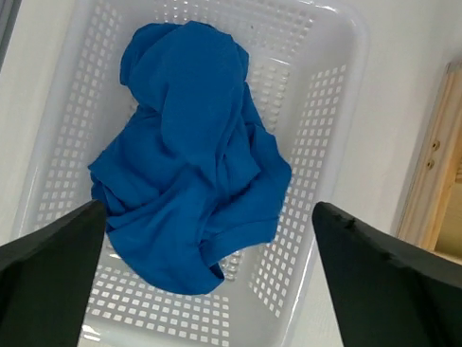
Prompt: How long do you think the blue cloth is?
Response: 10.7 inches.

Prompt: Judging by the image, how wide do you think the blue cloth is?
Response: 7.2 inches.

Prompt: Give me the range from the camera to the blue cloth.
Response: 14.6 inches.

